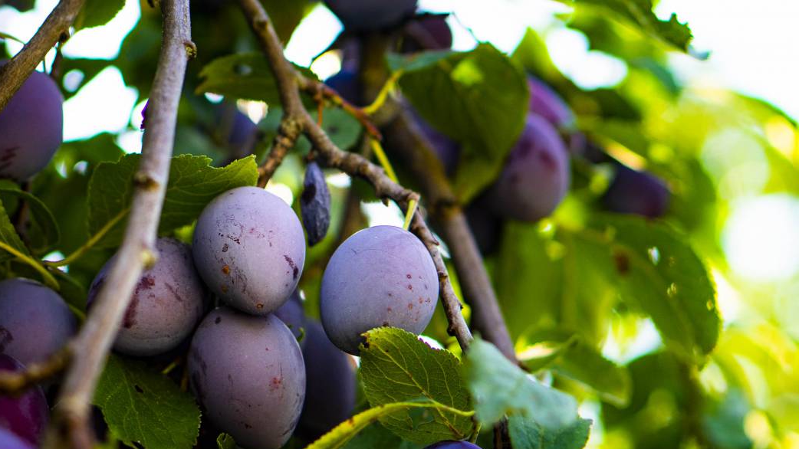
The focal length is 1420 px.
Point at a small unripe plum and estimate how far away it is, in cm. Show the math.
Pixel: (248, 378)
Endpoints: (219, 308), (277, 448)
Span in pixels = sqrt((277 - 219)**2 + (448 - 308)**2) = 152 px
Actual span ~ 4.1 cm
Distance from the camera = focal length * actual span / span in pixels = 1420 * 4.1 / 152 = 38.3 cm
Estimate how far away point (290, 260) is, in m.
0.384
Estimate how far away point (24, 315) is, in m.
0.393
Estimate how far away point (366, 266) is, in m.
0.379
